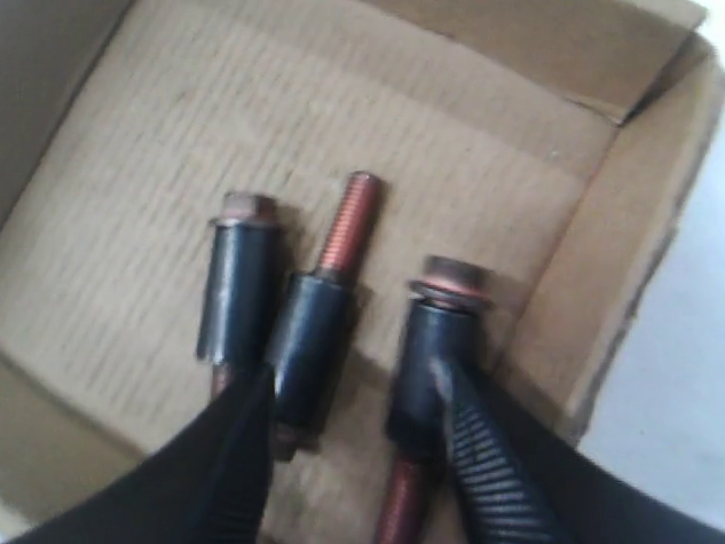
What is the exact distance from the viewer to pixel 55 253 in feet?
0.552

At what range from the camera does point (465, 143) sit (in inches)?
5.92

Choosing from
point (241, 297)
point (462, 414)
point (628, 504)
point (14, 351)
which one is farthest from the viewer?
point (14, 351)

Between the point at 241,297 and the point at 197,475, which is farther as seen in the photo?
the point at 241,297

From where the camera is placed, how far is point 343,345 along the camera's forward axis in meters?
0.150

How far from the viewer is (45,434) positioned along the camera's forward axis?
0.150 metres

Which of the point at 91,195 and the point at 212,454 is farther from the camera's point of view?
the point at 91,195

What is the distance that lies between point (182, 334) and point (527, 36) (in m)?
0.118

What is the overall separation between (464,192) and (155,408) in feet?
0.337

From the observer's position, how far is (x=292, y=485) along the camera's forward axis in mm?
148

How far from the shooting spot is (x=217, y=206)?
0.530 feet

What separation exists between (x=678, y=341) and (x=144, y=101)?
0.161 metres

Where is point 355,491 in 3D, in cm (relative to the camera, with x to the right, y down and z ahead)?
(-0.2, 5.5, 14.5)

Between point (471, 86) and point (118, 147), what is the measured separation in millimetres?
105

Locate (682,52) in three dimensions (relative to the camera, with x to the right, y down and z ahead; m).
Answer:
(0.065, -0.045, 0.113)

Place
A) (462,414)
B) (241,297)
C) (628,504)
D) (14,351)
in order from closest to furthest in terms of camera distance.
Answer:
(628,504) < (462,414) < (241,297) < (14,351)

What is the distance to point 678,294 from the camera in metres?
0.138

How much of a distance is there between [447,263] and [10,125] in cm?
13.3

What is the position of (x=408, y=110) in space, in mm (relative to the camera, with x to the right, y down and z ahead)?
(13, -45, 154)

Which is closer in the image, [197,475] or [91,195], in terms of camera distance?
[197,475]

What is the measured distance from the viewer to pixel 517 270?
14.4 centimetres

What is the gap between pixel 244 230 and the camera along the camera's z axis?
0.466 ft

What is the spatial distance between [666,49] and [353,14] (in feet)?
0.278
